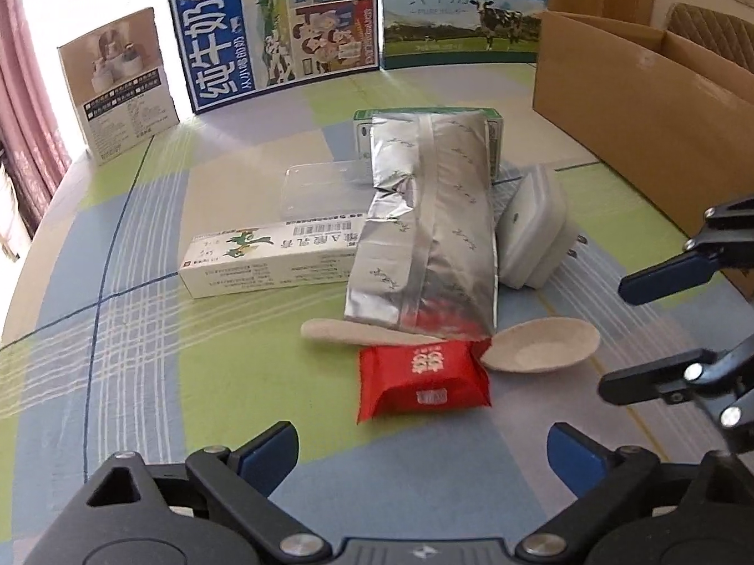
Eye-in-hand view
Query: width of the red packet?
Result: roughly 3 centimeters
Query: Whats the length of the red packet
Result: roughly 6 centimeters
Query: Which is further into the scene, the red packet or the long white box?
Result: the long white box
Query: Say how far the silver foil bag seen at (432, 240) is from the red packet seen at (421, 384).
Result: roughly 8 centimeters
Query: distance from the long white box seen at (271, 262) to the checked tabletop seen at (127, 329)?
Result: roughly 11 centimeters
